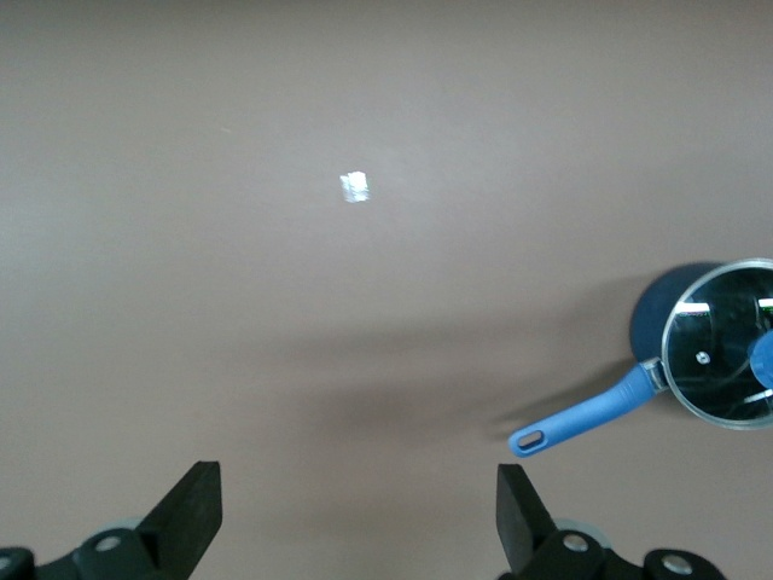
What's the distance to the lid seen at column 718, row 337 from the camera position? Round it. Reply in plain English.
About 46 cm from the camera.
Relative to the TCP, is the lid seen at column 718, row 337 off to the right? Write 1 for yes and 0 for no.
1
